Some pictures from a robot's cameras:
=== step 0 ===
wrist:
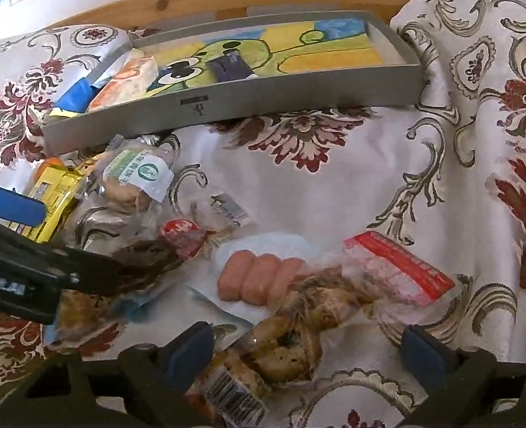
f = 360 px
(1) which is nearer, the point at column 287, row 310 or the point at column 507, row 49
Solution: That's the point at column 287, row 310.
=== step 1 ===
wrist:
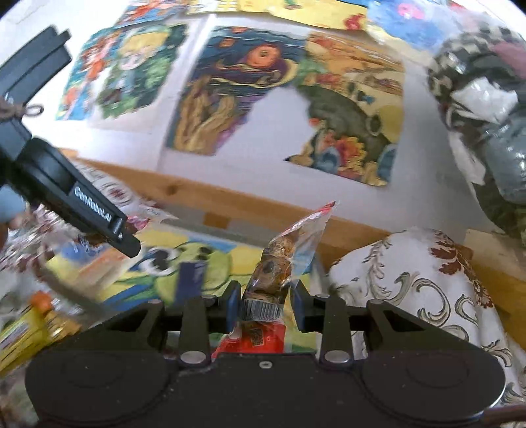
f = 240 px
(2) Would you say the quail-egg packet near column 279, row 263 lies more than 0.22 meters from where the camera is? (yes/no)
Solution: no
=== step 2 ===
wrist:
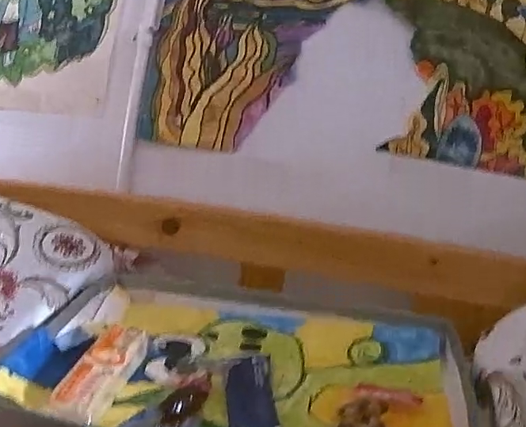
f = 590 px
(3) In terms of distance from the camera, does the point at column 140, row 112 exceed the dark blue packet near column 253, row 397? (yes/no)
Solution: yes
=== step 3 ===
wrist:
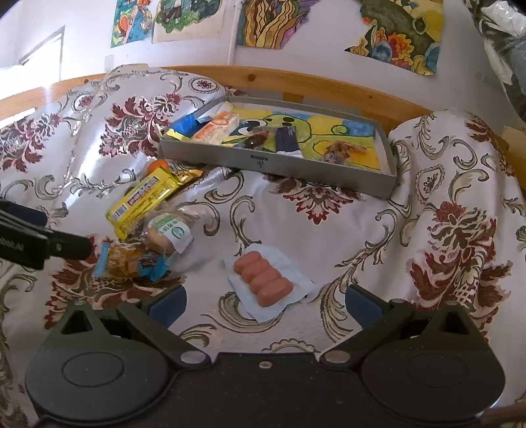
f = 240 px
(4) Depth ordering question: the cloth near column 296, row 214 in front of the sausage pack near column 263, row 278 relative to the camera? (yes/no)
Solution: no
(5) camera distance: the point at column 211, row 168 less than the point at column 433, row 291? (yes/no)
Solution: no
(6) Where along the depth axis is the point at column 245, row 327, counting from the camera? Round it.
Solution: Depth: 0.19 meters.
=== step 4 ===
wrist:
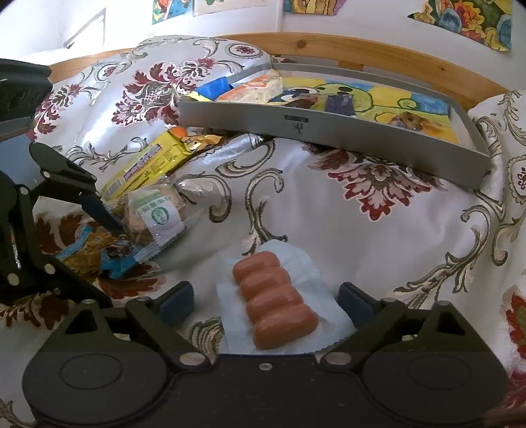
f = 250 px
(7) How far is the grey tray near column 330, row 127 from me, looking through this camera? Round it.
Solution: Approximately 0.21 meters.
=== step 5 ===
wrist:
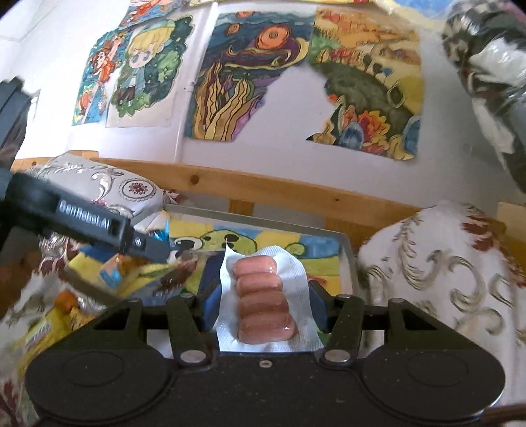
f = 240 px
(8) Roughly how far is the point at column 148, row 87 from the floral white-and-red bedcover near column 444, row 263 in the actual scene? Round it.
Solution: roughly 0.75 meters
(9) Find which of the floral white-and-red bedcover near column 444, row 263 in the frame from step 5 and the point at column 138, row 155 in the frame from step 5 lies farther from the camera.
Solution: Looks like the point at column 138, row 155 in the frame from step 5.
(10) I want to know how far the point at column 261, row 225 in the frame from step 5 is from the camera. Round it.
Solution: Around 0.43 meters.
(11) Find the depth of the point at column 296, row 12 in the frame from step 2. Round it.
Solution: It's 0.68 meters away.
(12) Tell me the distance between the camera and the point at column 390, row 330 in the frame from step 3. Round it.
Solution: The depth is 0.06 meters.
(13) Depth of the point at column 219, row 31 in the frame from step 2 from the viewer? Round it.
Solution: That's 0.70 meters.
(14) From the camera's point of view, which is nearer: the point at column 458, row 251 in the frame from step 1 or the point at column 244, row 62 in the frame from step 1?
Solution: The closer one is the point at column 458, row 251 in the frame from step 1.
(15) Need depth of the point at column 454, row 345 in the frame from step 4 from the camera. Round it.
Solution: 0.05 meters.
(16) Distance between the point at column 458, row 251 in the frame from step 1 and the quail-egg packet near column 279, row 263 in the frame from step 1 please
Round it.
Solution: I get 0.31 meters.
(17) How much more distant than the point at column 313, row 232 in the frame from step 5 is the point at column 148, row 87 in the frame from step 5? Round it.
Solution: It's 0.13 meters deeper.
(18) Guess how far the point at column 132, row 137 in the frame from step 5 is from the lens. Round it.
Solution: The depth is 0.58 meters.
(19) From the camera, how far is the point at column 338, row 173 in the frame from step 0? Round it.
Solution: It's about 0.24 meters away.
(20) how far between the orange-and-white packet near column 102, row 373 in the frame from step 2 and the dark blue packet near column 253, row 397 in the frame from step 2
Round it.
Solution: Best guess: 0.12 meters.
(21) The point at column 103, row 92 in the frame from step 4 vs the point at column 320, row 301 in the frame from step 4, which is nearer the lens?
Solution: The point at column 320, row 301 in the frame from step 4.
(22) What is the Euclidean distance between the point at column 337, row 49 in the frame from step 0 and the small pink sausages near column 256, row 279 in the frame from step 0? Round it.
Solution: Around 0.32 meters.
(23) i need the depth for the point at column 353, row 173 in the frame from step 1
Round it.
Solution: Its depth is about 0.51 meters.
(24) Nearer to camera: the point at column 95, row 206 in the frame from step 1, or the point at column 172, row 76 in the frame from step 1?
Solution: The closer one is the point at column 95, row 206 in the frame from step 1.
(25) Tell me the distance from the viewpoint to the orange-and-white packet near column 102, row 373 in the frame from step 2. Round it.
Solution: Somewhere near 0.43 meters.
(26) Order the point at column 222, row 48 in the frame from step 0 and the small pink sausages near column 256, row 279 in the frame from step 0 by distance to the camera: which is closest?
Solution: Looks like the small pink sausages near column 256, row 279 in the frame from step 0.
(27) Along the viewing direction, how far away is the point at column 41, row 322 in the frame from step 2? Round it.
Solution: Depth: 0.49 meters.
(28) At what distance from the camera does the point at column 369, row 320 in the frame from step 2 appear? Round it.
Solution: Somewhere near 0.58 meters.
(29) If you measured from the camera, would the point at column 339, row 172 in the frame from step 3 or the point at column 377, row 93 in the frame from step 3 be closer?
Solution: The point at column 339, row 172 in the frame from step 3 is in front.
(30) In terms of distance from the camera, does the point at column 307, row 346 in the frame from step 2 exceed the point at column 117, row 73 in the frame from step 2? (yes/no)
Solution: no
